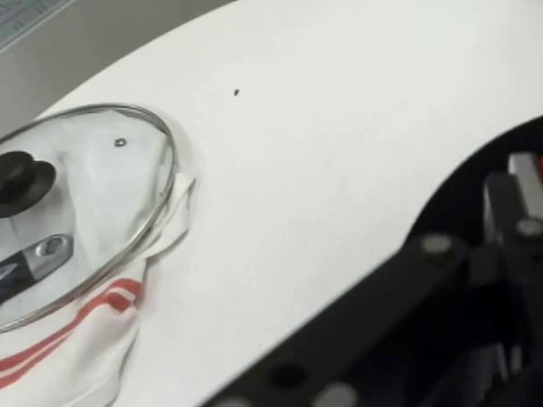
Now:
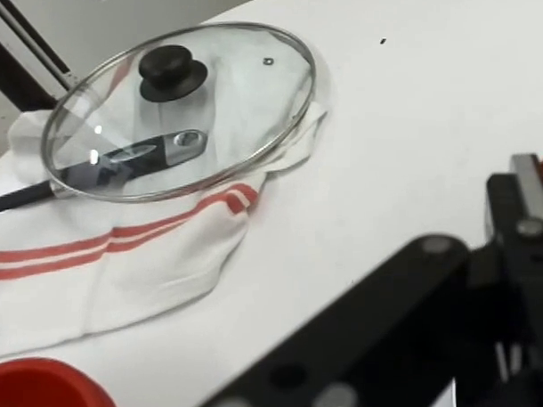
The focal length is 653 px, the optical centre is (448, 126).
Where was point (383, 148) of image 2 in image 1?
[260, 201]
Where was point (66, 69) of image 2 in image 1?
out of view
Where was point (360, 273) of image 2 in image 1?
[266, 334]
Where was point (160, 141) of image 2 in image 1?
[20, 257]
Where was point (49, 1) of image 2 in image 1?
out of view
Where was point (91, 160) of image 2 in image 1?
out of view
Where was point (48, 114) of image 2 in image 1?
out of view
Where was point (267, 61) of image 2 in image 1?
[119, 142]
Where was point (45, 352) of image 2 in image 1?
out of view
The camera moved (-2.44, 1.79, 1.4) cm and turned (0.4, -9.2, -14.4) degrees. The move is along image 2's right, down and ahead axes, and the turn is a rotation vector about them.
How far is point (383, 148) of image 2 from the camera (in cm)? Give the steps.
In image 1: (260, 201)
Lens distortion: small
Corrected for the turn = (260, 201) rotated by (-0.4, 9.2, 14.4) degrees = (356, 168)
Parallax in x = 356 − 383 = -27 px
Pixels from centre = 356 − 448 = -92 px
Depth = (focal length × move right − pixels from centre × move ahead) ÷ parallax = (653 × (-2.44) − (-92) × 1.4) ÷ (-27) = (-1593.32 − (-128.8)) ÷ (-27) = -1464.52 ÷ (-27) = 54.2 cm
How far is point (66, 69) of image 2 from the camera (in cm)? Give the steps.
In image 1: out of view, so can't triangulate
Depth by eye ≈ 161.2 cm
